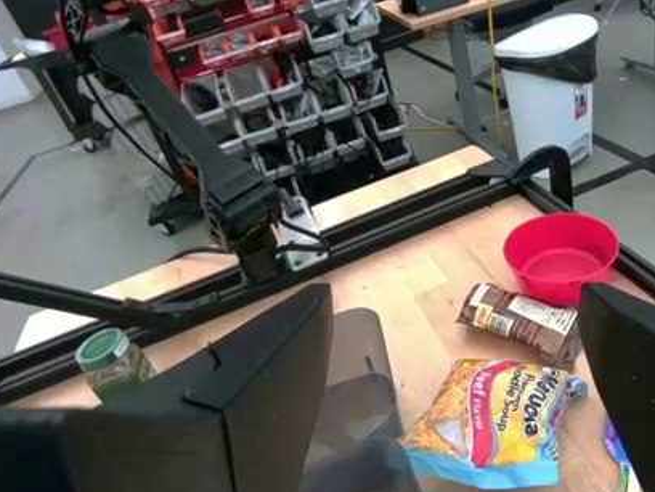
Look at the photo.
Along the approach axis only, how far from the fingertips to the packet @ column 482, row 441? 0.203 m
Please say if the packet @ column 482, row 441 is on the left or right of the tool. right
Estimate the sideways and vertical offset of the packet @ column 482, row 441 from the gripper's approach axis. right: 0.047 m, then down: 0.235 m
